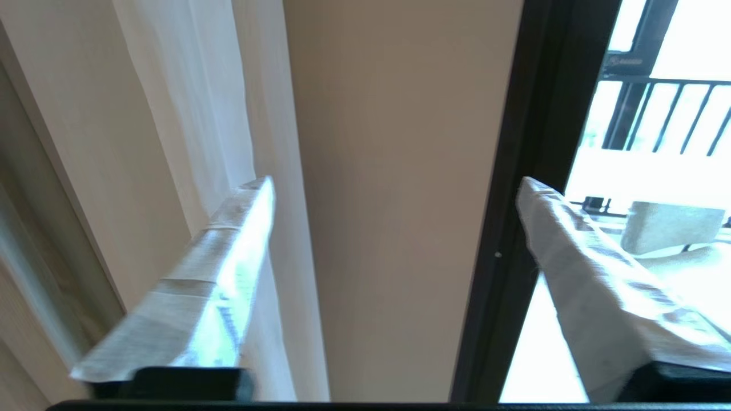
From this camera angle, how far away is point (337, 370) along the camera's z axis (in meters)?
0.584

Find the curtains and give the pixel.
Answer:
(194,109)
